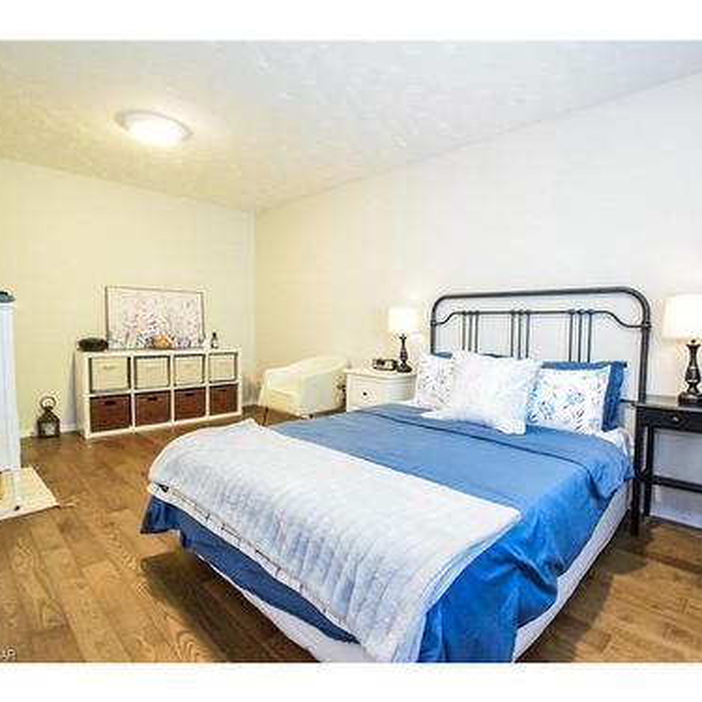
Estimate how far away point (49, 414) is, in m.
3.941
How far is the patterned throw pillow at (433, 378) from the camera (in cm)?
289.1
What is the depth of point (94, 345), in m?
4.102
